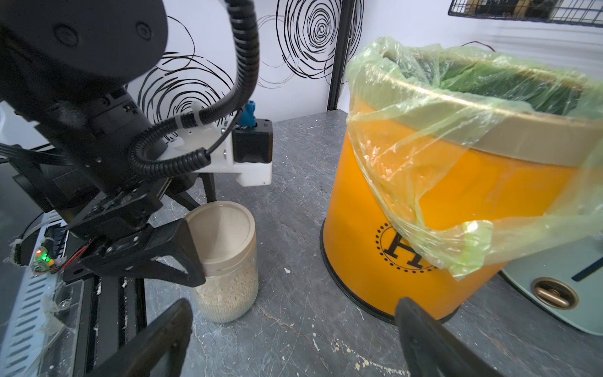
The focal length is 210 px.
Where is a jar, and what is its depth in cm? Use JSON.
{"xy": [220, 223], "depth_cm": 21.4}
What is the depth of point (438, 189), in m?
0.161
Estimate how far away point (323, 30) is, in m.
0.723
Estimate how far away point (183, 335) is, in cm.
8.7
